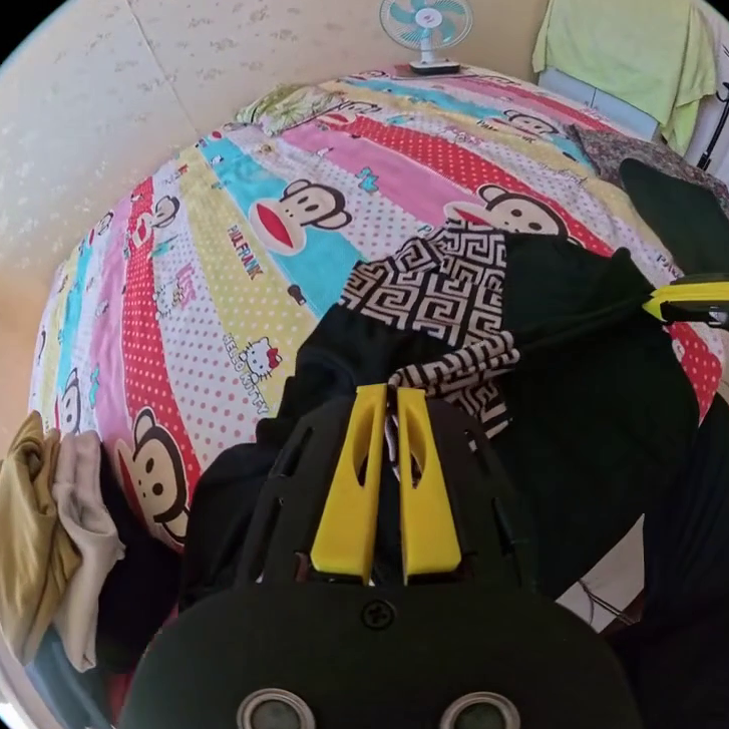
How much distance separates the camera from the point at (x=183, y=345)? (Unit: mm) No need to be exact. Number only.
371
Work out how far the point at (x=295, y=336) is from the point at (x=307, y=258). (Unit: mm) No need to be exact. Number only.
133
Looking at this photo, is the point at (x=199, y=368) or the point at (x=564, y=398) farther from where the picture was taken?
point at (x=199, y=368)
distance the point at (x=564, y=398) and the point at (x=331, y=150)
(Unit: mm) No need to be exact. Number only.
665
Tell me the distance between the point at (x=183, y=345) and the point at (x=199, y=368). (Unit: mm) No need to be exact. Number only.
63
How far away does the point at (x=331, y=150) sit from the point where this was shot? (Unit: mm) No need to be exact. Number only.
548
